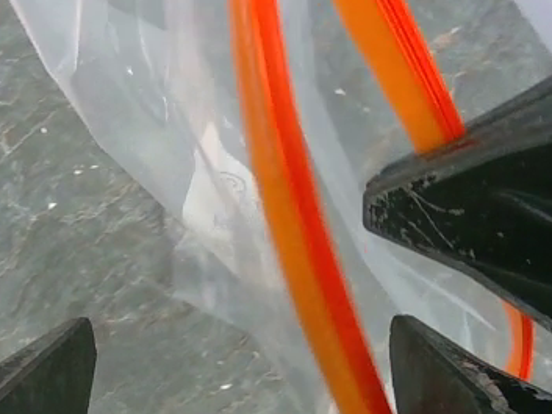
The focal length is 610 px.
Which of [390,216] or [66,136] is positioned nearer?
[390,216]

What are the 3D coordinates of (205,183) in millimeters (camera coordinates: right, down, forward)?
(-45, -14, 385)

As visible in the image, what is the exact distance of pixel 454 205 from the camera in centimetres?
12.8

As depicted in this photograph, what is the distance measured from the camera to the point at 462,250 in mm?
134

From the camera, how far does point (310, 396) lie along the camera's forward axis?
36.0cm

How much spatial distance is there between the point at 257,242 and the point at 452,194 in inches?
10.16

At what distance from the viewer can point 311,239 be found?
12.3cm

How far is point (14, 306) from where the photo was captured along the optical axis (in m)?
0.318

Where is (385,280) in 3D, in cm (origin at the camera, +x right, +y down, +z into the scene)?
(7.3, 5.0, 41.1)

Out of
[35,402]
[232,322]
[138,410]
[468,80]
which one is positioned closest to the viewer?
[35,402]

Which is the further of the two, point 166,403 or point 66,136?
point 66,136

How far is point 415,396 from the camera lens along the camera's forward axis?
0.125 metres

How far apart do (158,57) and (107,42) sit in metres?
0.034

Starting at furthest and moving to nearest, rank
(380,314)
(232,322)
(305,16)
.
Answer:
(305,16) > (380,314) > (232,322)

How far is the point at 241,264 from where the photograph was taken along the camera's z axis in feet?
1.229

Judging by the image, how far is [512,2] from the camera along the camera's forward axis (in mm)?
575

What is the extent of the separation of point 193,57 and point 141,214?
4.52 inches

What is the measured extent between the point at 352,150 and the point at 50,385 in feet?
1.157

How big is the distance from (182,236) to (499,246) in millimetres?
263

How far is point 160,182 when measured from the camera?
0.377 m

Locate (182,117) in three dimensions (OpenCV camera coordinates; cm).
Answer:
(-6.1, -5.6, 39.4)

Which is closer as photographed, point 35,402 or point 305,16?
point 35,402

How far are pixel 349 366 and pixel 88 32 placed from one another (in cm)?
33.5
